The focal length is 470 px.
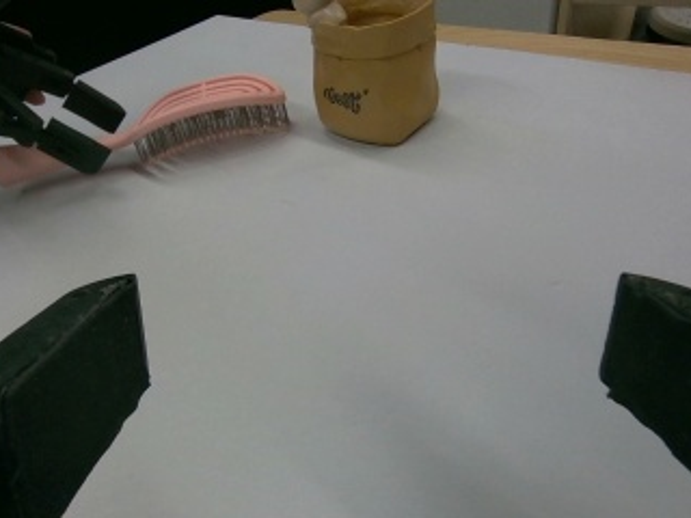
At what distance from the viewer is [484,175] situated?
0.271 meters

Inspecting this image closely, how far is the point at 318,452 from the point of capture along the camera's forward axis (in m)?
0.165

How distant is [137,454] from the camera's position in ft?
0.572

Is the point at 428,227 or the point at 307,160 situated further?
the point at 307,160

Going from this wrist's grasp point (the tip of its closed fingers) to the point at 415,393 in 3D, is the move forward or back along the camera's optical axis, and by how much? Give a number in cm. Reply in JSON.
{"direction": "forward", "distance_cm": 6.3}

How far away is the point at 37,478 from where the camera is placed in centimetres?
5.9

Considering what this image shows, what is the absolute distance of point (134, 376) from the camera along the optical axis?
0.082m

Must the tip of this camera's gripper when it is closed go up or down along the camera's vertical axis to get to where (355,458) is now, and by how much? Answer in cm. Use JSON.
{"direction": "down", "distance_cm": 6.2}

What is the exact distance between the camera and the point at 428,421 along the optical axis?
167 millimetres

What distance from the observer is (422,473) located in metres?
0.154

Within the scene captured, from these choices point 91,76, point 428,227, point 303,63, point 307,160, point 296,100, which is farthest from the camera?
point 91,76

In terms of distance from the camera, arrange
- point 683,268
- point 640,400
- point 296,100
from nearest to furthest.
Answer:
point 640,400, point 683,268, point 296,100

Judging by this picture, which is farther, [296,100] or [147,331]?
[296,100]

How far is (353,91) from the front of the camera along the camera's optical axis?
29.0cm

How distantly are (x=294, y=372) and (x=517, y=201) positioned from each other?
0.479 feet

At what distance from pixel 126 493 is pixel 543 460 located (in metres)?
0.143

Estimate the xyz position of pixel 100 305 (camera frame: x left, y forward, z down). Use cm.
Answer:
(3.9, 7.3, 0.7)

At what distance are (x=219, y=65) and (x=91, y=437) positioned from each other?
0.489 meters

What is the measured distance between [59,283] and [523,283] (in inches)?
9.68

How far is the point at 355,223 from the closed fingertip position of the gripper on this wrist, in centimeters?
14.7

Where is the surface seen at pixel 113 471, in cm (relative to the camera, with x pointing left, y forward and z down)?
(8.6, 17.1, 7.9)

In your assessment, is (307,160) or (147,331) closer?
(147,331)

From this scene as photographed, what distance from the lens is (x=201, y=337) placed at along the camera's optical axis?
0.213 meters

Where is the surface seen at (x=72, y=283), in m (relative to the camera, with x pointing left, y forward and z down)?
(0.154, 0.258, 0.014)

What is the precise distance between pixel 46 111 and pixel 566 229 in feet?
1.655

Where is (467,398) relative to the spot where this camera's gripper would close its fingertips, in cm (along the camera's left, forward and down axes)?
(-3.9, 5.9, 4.4)

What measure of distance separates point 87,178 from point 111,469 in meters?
0.253
